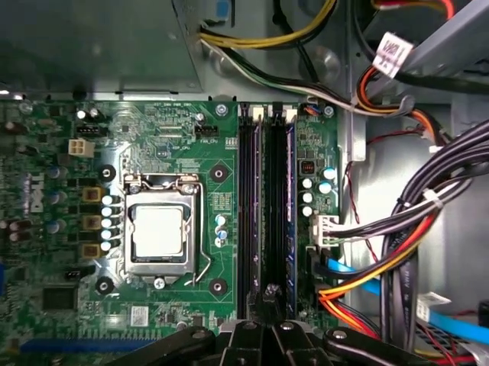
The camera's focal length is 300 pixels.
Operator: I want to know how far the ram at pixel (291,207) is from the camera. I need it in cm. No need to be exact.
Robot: 18 centimeters
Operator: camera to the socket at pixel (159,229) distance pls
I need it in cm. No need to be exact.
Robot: 20 centimeters
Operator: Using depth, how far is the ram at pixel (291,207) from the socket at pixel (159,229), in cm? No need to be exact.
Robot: 9 centimeters
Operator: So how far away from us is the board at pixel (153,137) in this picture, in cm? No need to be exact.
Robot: 20 centimeters
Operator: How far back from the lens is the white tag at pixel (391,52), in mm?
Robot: 135 millimeters
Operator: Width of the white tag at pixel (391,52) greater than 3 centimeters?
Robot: No
